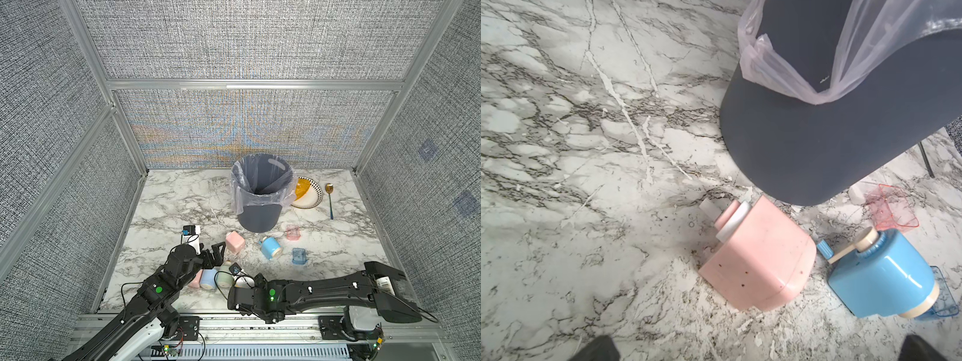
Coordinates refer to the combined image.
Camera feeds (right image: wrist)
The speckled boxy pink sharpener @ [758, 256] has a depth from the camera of 19.4 centimeters.
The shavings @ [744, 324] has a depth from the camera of 24.5 centimeters.
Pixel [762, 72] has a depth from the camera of 22.7 centimeters.
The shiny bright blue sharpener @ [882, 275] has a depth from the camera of 24.7 centimeters.
